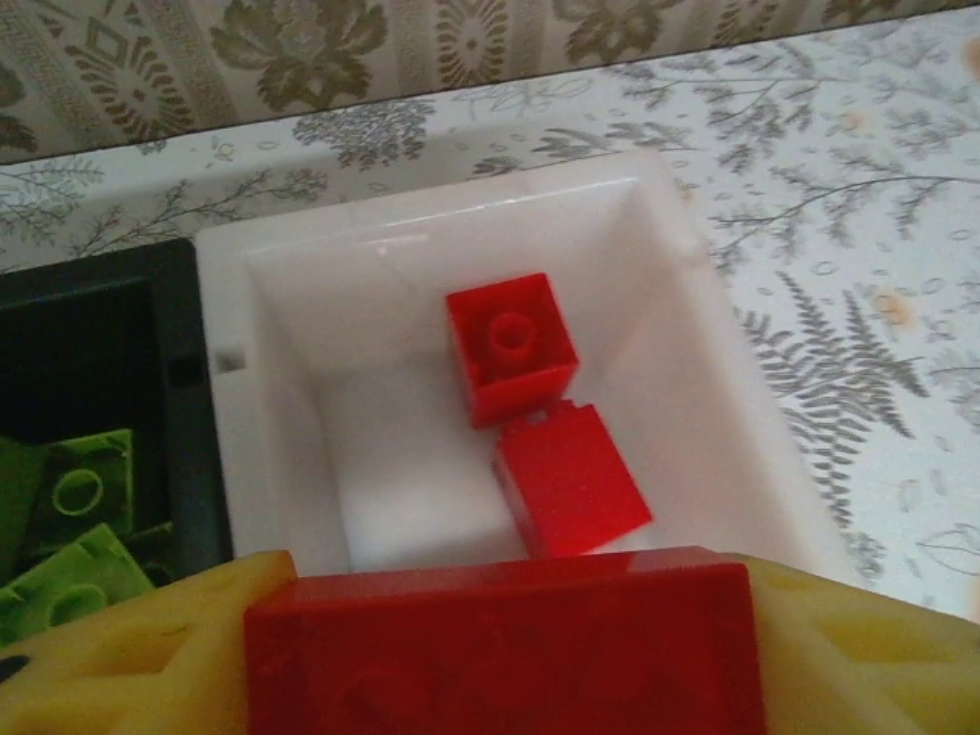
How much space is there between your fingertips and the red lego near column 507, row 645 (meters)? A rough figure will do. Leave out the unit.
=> 0.03
